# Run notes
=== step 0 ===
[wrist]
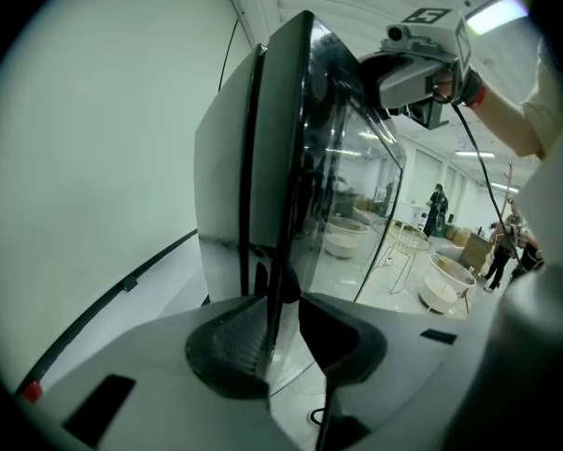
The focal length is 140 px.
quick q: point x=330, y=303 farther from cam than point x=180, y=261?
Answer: no
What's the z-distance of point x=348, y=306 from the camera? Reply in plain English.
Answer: Point x=348, y=306 sits about 81 millimetres away.
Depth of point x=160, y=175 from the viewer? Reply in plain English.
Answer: Around 597 millimetres.
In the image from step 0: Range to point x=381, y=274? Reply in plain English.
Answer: The depth is 1663 millimetres.
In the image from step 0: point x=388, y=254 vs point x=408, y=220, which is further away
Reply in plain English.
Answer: Point x=408, y=220 is the more distant one.
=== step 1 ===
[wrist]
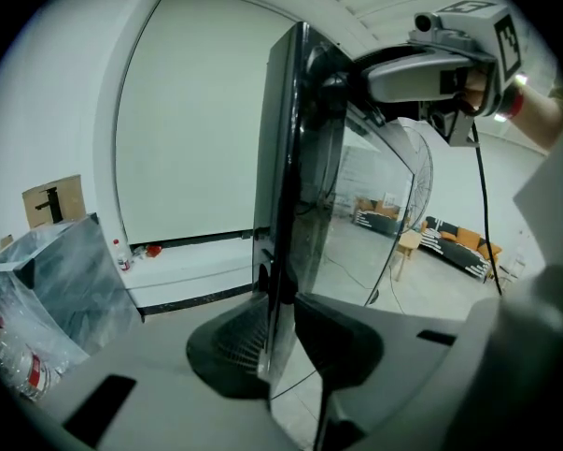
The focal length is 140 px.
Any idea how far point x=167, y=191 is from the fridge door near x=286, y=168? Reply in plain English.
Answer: They're about 1017 millimetres apart.
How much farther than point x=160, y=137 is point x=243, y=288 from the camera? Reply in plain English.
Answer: Something like 499 millimetres.
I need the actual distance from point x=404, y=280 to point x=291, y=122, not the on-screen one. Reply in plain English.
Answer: About 2159 millimetres, straight-line.
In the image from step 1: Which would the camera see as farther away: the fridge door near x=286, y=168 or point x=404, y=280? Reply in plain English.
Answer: Point x=404, y=280 is the more distant one.
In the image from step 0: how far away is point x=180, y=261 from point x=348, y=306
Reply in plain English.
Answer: Just about 1011 millimetres.
